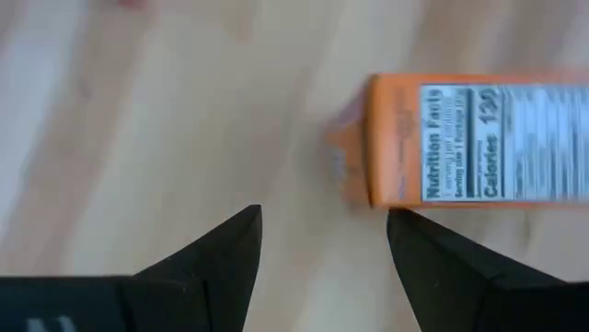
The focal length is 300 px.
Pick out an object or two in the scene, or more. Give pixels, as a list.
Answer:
- orange cereal box (479, 139)

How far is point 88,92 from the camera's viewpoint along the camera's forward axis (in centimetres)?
16.9

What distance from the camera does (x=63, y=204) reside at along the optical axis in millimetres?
169

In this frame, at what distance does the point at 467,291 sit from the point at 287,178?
11.4 centimetres

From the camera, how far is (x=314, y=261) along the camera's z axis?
0.17 metres

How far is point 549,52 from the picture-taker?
165 millimetres

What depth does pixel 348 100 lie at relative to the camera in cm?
16.7

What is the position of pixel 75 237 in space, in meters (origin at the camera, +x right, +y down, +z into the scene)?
(-0.126, 0.040, 0.168)

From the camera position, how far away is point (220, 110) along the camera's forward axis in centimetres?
16.8

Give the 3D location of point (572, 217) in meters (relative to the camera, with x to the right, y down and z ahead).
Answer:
(0.154, 0.028, 0.164)

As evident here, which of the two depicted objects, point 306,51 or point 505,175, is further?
point 306,51

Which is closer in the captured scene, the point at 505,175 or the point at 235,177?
the point at 505,175

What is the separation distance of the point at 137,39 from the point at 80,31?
0.109ft

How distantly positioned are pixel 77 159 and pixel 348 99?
0.16 m

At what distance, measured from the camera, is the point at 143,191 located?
16.8 centimetres

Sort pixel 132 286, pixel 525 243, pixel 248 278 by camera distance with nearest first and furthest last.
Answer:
pixel 132 286 < pixel 248 278 < pixel 525 243

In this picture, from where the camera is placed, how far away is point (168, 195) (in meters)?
0.17

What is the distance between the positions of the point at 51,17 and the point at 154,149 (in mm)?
96
